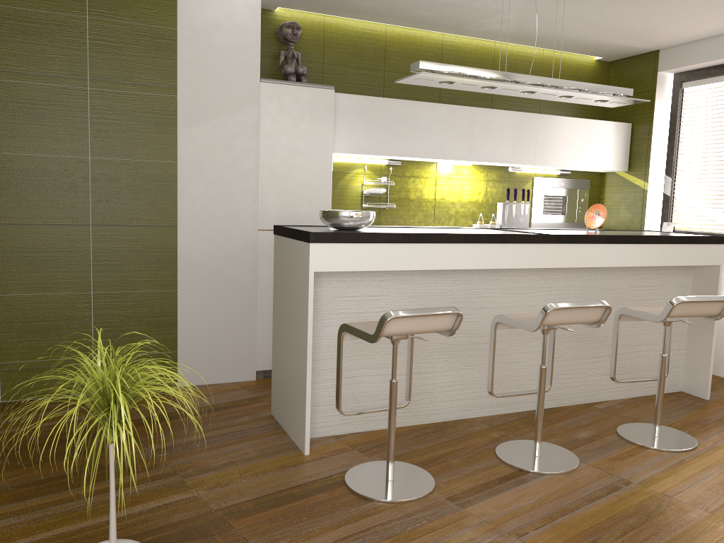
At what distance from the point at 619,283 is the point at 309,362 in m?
2.25

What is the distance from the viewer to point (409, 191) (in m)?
5.27

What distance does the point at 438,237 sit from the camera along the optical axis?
10.9ft

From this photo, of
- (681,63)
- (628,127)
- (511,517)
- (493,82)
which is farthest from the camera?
(628,127)

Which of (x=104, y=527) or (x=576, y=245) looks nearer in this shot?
(x=104, y=527)

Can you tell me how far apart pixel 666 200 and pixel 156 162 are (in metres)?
4.32

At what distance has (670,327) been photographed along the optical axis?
3731 millimetres

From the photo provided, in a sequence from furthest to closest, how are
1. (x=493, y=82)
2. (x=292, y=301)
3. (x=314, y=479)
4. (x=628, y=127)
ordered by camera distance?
(x=628, y=127) → (x=493, y=82) → (x=292, y=301) → (x=314, y=479)

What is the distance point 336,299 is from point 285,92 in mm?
1687

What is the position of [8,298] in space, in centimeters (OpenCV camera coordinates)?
(-212, 16, 376)

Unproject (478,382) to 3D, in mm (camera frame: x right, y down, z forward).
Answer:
(706, 672, 3807)

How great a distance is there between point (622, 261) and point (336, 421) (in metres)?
2.01

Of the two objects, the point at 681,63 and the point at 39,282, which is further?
the point at 681,63

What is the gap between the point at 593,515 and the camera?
8.73 ft

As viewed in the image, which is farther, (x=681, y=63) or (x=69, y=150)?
(x=681, y=63)

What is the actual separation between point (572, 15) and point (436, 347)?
8.78 ft

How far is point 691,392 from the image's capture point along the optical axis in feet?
14.6

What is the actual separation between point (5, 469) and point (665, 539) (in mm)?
2900

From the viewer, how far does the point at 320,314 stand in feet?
11.0

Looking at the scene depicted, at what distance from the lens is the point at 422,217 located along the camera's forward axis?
5.34m

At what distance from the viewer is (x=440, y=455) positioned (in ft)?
10.6

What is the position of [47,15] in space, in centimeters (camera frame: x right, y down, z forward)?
(-184, -150, 367)

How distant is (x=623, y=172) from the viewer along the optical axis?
5.82 m
